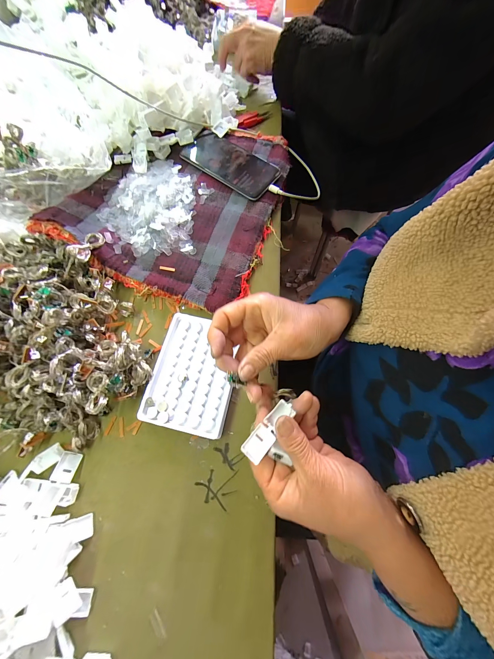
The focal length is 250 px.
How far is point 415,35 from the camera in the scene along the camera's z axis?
32.5cm

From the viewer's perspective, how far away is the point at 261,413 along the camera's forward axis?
0.230m

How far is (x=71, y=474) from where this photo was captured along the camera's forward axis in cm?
28.5

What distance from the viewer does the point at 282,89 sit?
0.447 meters

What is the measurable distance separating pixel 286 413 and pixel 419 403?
0.121 metres

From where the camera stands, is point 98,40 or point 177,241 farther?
point 98,40

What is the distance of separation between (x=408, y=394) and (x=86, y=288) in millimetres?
399

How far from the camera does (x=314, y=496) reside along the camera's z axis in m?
0.197

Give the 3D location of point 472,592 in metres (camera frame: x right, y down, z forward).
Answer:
(0.151, 0.173, 0.168)

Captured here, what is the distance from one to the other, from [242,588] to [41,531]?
0.200 meters

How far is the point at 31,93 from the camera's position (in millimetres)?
460

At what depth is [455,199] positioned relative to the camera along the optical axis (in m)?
0.176

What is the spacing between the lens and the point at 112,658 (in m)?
0.242

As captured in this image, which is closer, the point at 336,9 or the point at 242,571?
the point at 242,571

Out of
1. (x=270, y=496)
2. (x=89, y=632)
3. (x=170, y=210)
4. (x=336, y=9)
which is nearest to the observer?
(x=270, y=496)

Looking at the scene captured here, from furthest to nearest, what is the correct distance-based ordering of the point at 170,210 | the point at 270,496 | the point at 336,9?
the point at 336,9 → the point at 170,210 → the point at 270,496

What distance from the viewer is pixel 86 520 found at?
27.2cm

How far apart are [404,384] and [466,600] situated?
0.144 meters

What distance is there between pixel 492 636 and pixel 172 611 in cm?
24.9

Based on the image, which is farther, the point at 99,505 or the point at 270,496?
the point at 99,505

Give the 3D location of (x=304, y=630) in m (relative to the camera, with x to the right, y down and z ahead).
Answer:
(0.179, 0.903, 0.795)

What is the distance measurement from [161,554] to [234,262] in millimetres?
330

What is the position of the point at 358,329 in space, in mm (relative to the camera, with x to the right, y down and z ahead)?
(119, -2, 258)
